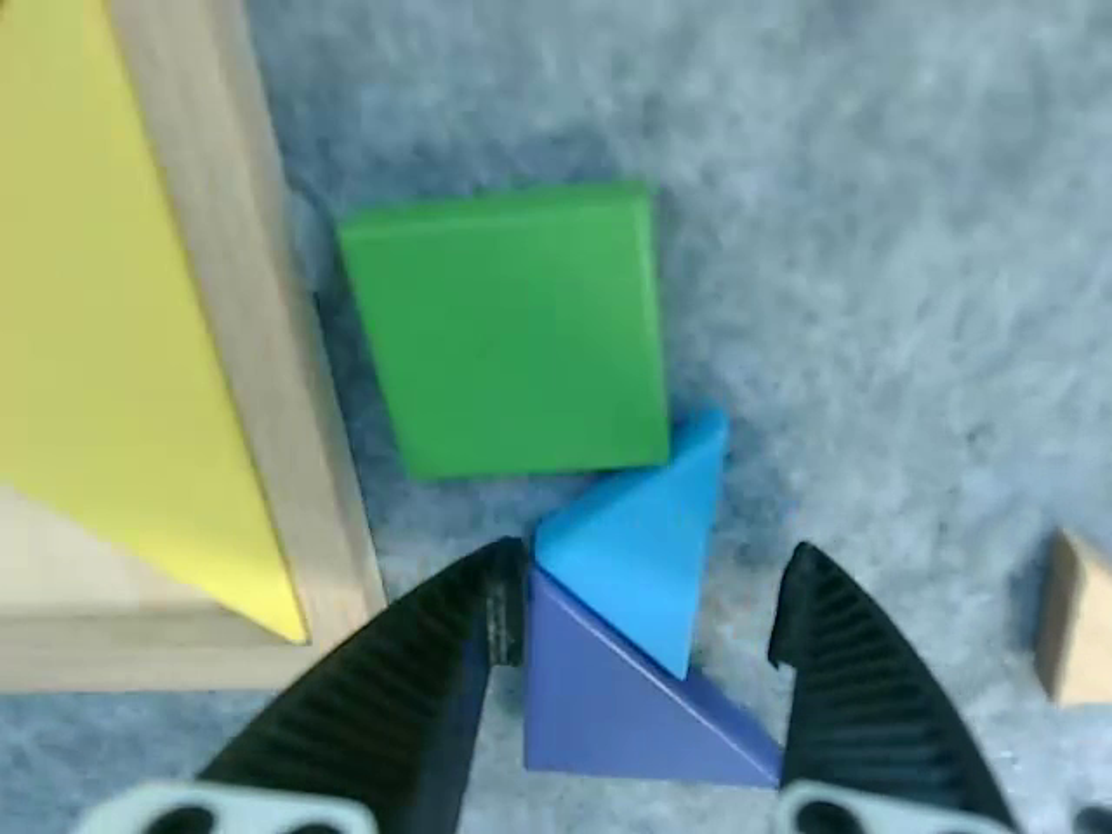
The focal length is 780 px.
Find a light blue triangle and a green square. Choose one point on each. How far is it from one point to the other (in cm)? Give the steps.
Light blue triangle: pixel (635, 530), depth ≈ 11.1 cm
Green square: pixel (506, 332), depth ≈ 9.3 cm
Difference in the image plane ≈ 3.1 cm
Depth difference = 11.1 - 9.3 = 1.8 cm
Total distance = sqrt(difference in the image plane^2 + depth difference^2) = sqrt(3.1^2 + 1.8^2) = 3.6 cm
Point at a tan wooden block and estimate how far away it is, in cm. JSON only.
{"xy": [1076, 615], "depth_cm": 11.9}
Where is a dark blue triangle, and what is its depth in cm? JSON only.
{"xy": [626, 713], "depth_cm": 12.9}
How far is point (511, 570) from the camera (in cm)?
11.4
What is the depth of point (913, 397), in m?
0.11
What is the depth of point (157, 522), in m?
0.11
